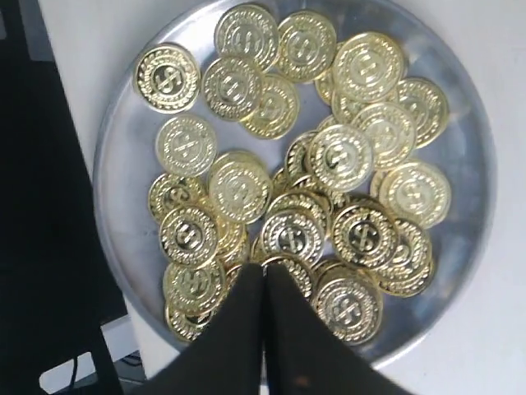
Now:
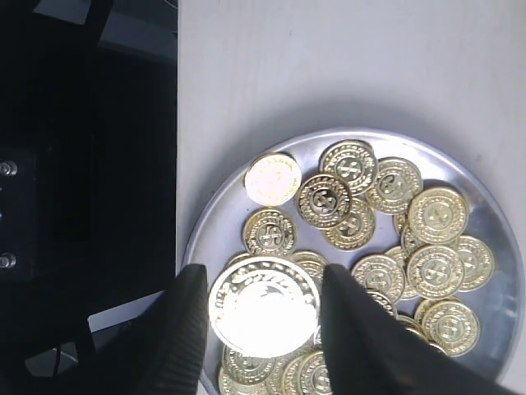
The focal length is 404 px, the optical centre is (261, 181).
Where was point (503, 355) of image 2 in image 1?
[487, 208]
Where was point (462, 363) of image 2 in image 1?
[441, 231]
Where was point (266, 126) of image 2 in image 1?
[147, 23]
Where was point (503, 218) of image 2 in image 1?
[438, 41]
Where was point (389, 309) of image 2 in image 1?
[336, 191]
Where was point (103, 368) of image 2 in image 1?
on the gripper
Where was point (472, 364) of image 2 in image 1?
[454, 230]
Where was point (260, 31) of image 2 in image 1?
out of view
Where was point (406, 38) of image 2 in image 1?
out of view
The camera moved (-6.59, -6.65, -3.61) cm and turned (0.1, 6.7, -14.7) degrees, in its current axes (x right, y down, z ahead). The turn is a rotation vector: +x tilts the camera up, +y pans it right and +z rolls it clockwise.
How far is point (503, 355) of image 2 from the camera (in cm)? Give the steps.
Same point in image 1: (487, 208)
Lens distortion: small
Corrected for the turn = (487, 208) rotated by (-0.1, -6.7, 14.7) degrees = (416, 255)
Disparity in y = 255 − 355 = -100 px
Pixels from centre = 255 − 181 = 74 px
Depth = (focal length × move down − pixels from centre × move ahead) ÷ disparity = (404 × (-6.65) − 74 × (-3.61)) ÷ (-100) = (-2686.6 − (-267.14)) ÷ (-100) = -2419.46 ÷ (-100) = 24.2 cm
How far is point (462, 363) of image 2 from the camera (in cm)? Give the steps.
Same point in image 1: (441, 231)
Lens distortion: small
Corrected for the turn = (441, 231) rotated by (-0.1, -6.7, 14.7) degrees = (370, 266)
Disparity in y = 266 − 363 = -97 px
Pixels from centre = 266 − 181 = 85 px
Depth = (focal length × move down − pixels from centre × move ahead) ÷ disparity = (404 × (-6.65) − 85 × (-3.61)) ÷ (-97) = (-2686.6 − (-306.85)) ÷ (-97) = -2379.75 ÷ (-97) = 24.5 cm
